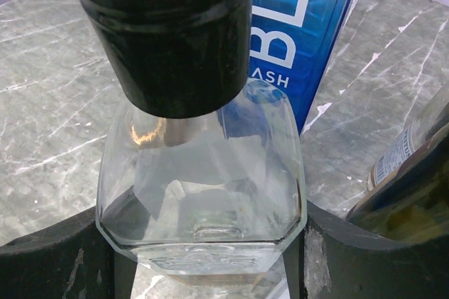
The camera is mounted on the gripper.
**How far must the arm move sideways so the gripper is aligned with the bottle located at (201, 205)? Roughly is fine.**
left 1 millimeter

